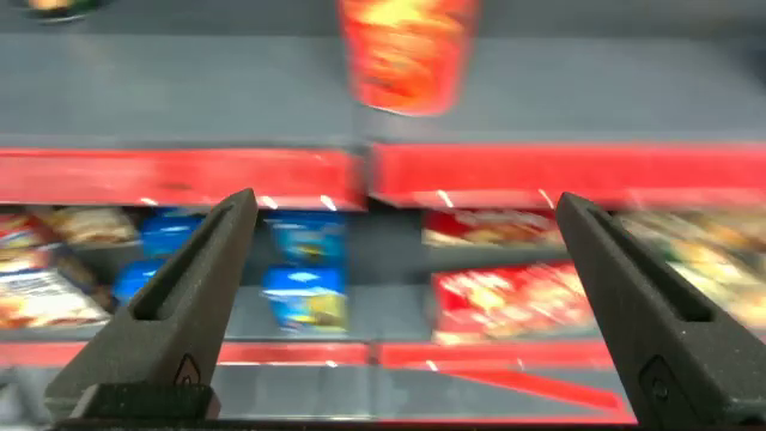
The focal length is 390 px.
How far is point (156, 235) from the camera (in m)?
0.521
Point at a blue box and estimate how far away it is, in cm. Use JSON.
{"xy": [304, 291], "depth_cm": 49.0}
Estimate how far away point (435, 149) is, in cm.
28.4
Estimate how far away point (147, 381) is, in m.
0.064
